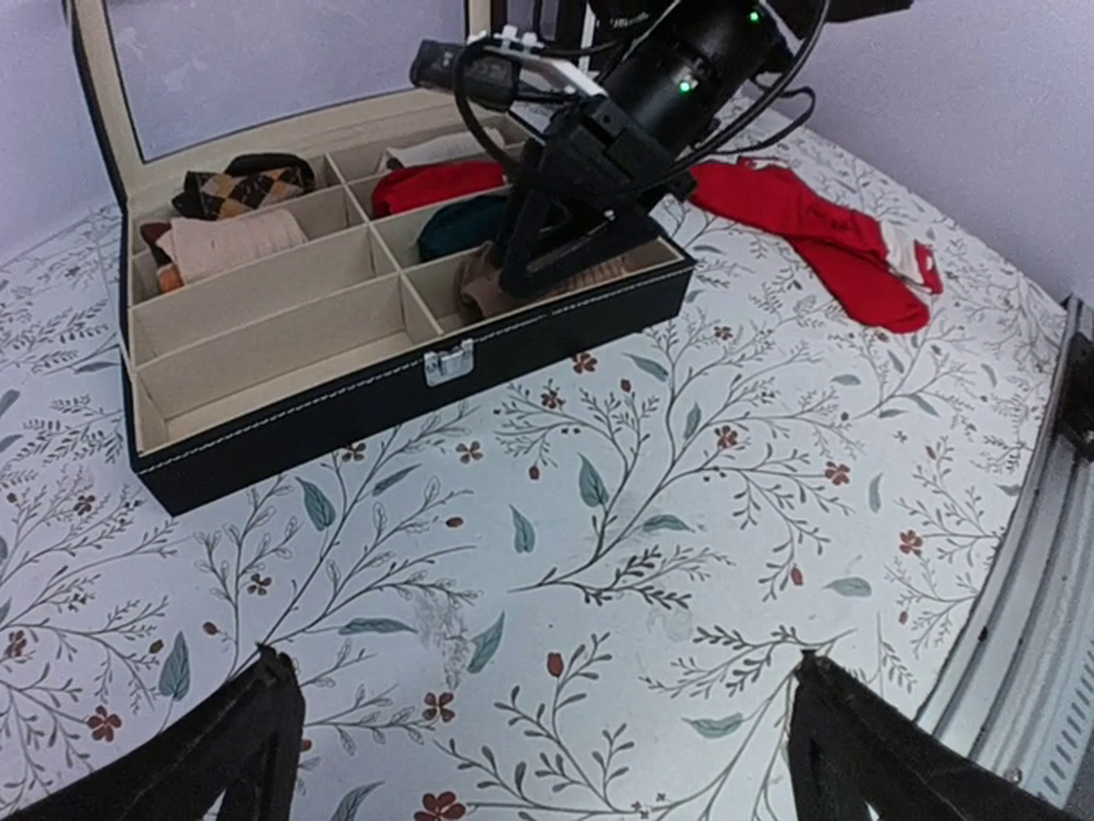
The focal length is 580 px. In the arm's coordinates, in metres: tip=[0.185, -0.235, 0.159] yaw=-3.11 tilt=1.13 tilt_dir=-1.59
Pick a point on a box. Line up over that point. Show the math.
Box: pixel (279, 360)
Going straight down, the gripper lands at: (503, 759)
Offset right in the picture ≈ -0.138 m
Offset up in the picture ≈ 0.199 m
Picture right, in the arm's axes = (cos(yaw), sin(yaw)) = (cos(-3.11), sin(-3.11)) = (-1.000, -0.032)
Picture up, in the arm's axes = (-sin(yaw), cos(yaw)) = (0.032, -1.000)
Move = offset right × picture right + offset up × picture up = -0.138 × (-1.000, -0.032) + 0.199 × (0.032, -1.000) = (0.144, -0.195) m
Goal = tip + move = (0.185, -0.235) + (0.144, -0.195) = (0.329, -0.430) m
Distance to move = √(0.144² + (-0.195)²) = 0.242 m
Lined up before moving (within 0.02 m)? 0.242 ≥ 0.02, so no
